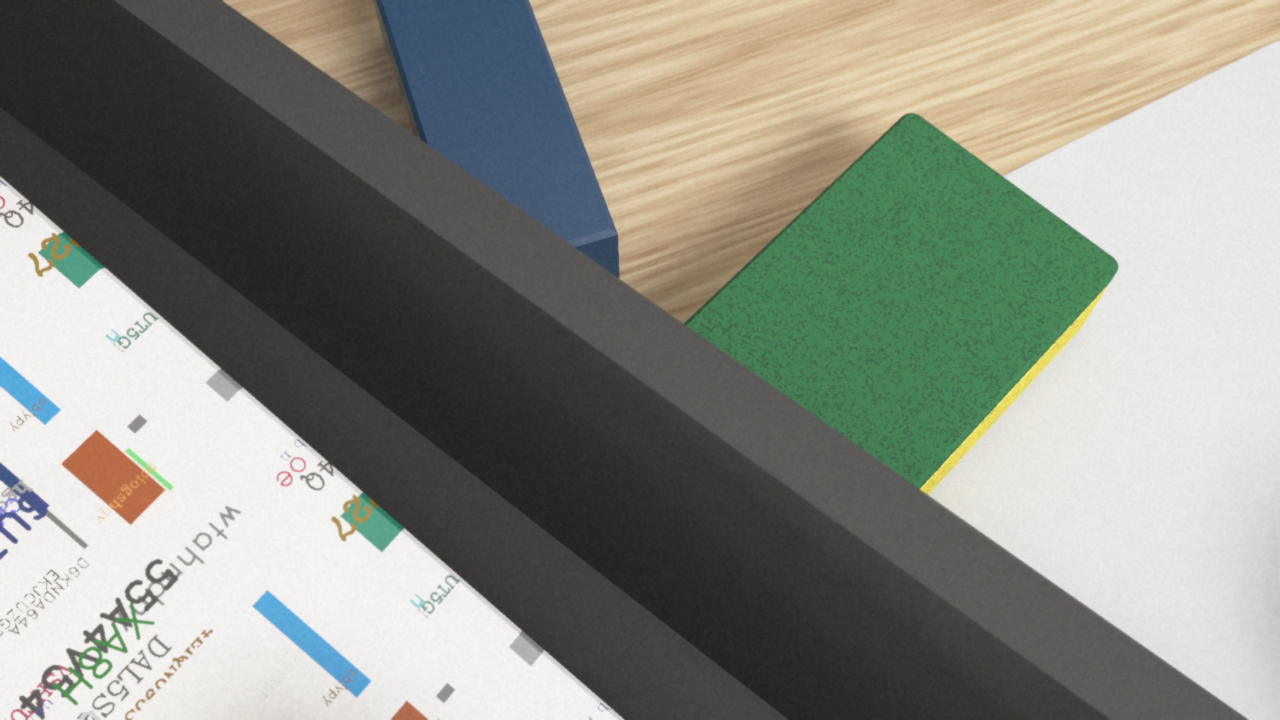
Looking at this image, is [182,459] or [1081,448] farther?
[1081,448]

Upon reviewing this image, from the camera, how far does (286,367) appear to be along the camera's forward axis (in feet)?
1.05

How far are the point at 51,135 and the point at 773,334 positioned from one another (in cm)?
18.2

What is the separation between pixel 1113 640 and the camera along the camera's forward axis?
174 mm

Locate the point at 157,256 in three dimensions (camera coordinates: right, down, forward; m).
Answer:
(-0.116, -0.025, 0.332)

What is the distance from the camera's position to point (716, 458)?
193 mm

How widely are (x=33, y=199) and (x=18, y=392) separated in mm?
148

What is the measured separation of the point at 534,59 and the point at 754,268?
7.0 cm

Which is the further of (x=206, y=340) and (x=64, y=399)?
(x=206, y=340)

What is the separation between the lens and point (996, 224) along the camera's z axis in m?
0.30

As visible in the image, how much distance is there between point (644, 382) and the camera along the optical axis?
0.621 ft

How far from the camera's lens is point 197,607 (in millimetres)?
206

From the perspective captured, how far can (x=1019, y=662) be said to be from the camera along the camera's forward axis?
0.18 meters

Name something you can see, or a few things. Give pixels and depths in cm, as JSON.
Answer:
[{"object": "sponge", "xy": [910, 300], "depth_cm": 29.7}]

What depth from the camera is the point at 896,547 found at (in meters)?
0.18

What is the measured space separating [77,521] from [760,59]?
218 millimetres

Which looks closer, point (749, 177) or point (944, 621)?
point (944, 621)

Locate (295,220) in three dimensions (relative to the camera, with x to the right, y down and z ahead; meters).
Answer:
(-0.061, -0.025, 0.245)
